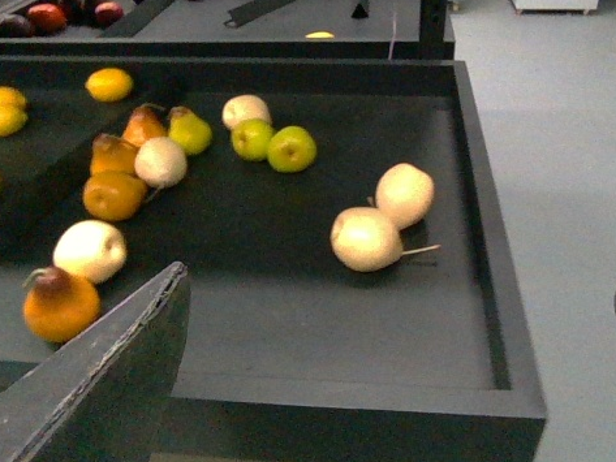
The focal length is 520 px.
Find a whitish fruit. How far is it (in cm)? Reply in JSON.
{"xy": [91, 250], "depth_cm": 63.0}
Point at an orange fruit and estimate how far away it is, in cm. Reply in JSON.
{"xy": [61, 303], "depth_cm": 54.4}
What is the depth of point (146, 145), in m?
0.816
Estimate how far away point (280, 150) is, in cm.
82.8
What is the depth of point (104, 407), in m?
0.072
